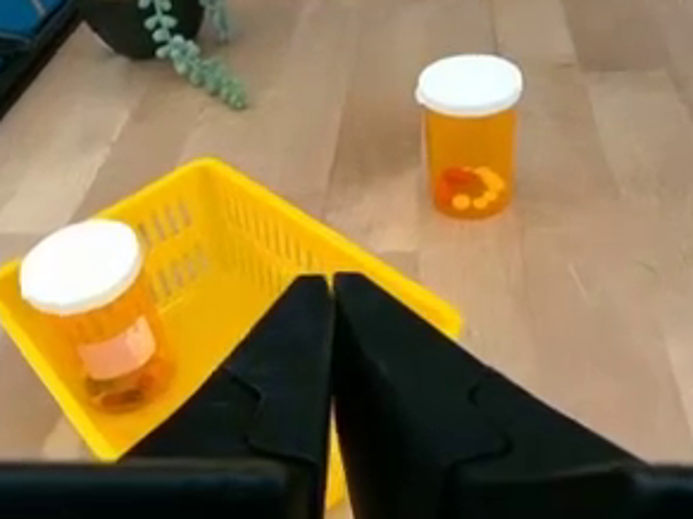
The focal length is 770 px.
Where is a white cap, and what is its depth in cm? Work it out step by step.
Location: (84, 263)
Opposite edges: (21, 282), (141, 252)
Apparent size = sqrt((141 - 21)^2 + (282 - 252)^2) = 124 px
Physical size: about 4.5 cm
Depth = focal length * physical size / apparent size = 770 * 4.5 / 124 = 27.9 cm
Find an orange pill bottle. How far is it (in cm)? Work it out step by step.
Location: (470, 91)
Opposite edges: (470, 55), (470, 217)
Apparent size = 217 - 55 = 162 px
Physical size: about 7.6 cm
Depth = focal length * physical size / apparent size = 770 * 7.6 / 162 = 36.1 cm
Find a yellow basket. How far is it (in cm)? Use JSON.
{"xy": [232, 239], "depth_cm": 34.7}
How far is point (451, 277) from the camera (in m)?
0.339
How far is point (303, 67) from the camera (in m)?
0.526
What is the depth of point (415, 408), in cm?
6.9
